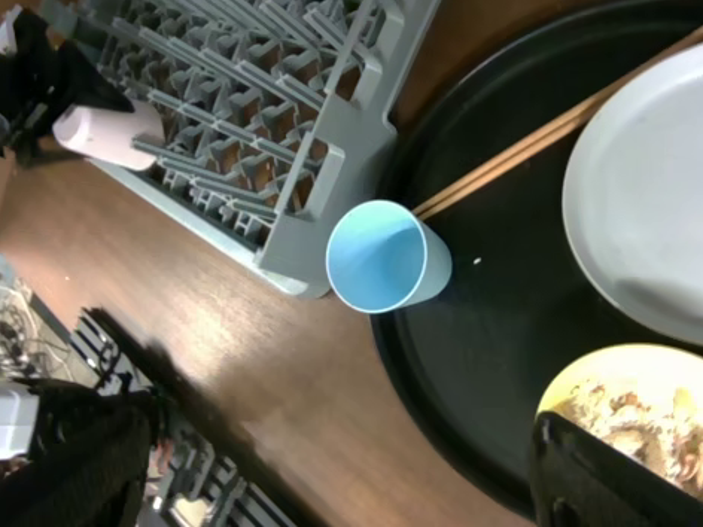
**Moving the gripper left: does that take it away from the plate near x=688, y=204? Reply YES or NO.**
YES

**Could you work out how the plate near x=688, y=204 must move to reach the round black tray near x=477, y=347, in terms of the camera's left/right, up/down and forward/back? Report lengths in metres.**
0.119 left, 0.104 down and 0.065 forward

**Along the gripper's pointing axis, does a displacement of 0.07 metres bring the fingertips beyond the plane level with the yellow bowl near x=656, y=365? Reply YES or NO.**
NO

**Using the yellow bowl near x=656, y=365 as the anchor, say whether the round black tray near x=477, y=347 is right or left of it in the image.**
left

